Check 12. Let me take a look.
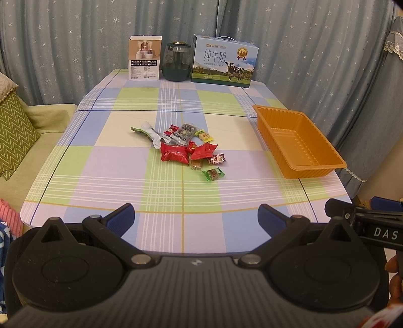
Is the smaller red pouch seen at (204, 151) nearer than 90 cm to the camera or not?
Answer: Yes
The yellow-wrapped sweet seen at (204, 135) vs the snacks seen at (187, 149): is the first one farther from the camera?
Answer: Yes
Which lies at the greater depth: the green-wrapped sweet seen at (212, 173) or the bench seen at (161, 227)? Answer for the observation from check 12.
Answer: green-wrapped sweet
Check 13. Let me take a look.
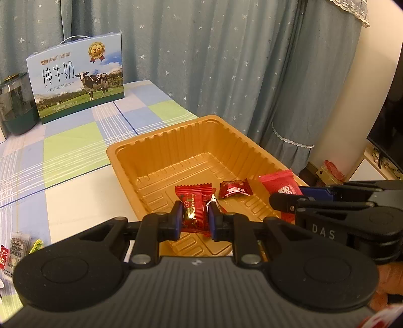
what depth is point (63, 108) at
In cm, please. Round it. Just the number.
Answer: 42
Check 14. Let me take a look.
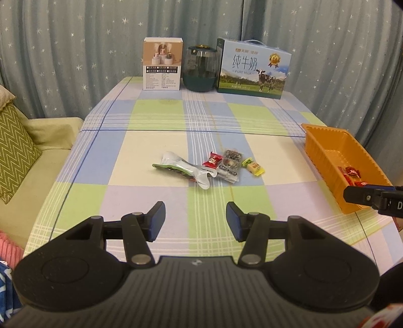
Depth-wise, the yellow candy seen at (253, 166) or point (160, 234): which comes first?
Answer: point (160, 234)
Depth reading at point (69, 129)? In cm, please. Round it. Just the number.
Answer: 79
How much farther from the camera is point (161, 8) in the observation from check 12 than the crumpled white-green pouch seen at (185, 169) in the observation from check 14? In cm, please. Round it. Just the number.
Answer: 36
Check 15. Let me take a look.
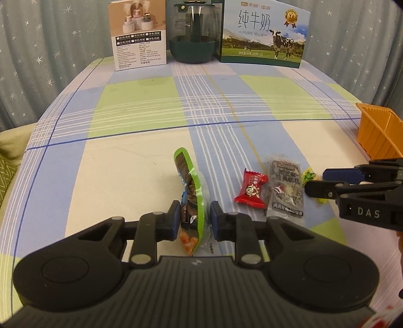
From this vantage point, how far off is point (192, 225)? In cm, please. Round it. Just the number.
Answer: 13
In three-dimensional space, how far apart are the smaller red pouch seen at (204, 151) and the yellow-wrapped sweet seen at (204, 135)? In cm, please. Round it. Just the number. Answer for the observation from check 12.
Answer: 9
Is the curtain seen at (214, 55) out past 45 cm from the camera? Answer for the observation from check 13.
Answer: Yes
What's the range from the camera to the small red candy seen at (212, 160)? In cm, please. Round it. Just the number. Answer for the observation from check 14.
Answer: 36
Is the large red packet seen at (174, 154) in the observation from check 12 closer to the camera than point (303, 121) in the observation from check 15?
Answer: No
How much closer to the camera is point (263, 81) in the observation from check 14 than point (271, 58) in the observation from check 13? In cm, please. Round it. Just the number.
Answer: 41
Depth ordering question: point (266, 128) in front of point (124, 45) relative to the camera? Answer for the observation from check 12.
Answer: Yes
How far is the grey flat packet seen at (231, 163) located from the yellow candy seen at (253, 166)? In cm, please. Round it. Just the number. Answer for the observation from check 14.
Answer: 5
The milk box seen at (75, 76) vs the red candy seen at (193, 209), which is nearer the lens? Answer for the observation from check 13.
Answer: red candy
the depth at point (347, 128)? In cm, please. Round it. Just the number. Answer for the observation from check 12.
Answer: 119
